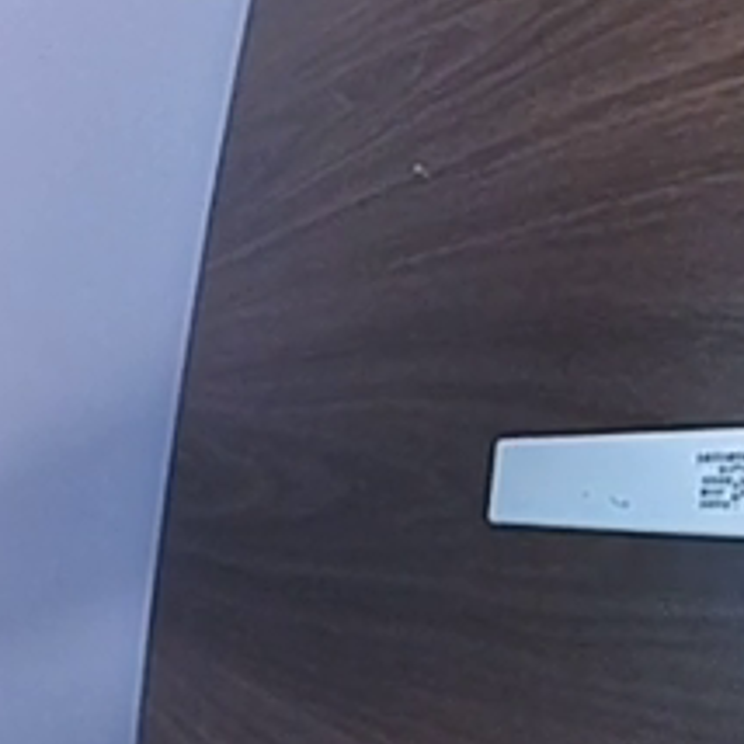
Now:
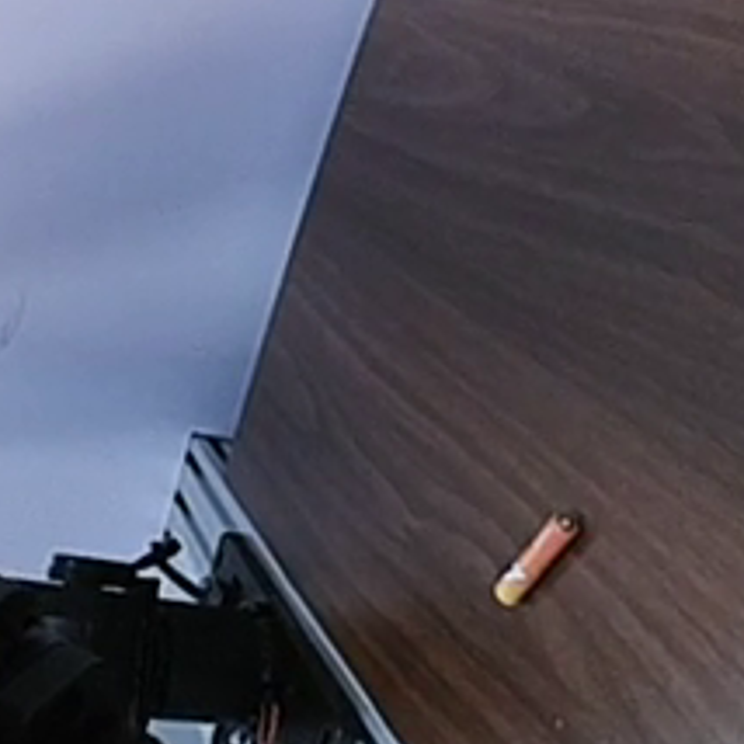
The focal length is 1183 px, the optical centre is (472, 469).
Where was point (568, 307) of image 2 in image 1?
[359, 676]
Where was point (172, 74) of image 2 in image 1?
[7, 521]
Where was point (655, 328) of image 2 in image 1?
[427, 678]
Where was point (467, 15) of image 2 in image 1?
[246, 422]
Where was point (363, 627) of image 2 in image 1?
out of view
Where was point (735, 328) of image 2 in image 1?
[486, 662]
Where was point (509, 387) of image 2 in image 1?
out of view
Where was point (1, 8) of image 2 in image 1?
out of view
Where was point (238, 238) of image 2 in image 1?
[97, 665]
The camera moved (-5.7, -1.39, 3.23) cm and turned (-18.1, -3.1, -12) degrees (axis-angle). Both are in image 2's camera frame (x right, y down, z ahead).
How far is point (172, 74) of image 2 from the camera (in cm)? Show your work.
Match in image 1: (7, 521)
Lens distortion: too large to triangulate
Estimated depth ≈ 66.4 cm
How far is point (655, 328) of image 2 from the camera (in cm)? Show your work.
Match in image 1: (427, 678)
Lens distortion: small
Without the rotation = (427, 678) rotated by (18.1, 3.1, 12) degrees = (488, 297)
Parallax in x = 488 - 655 = -167 px
Pixels from centre = 488 - 472 = 16 px
Depth = (focal length · move right - pixels from centre · move ahead) / parallax = (1183 · (-5.7) - 16 · 3.23) / (-167) = (-6743.1 - 51.68) / (-167) = -6794.78 / (-167) = 40.7 cm
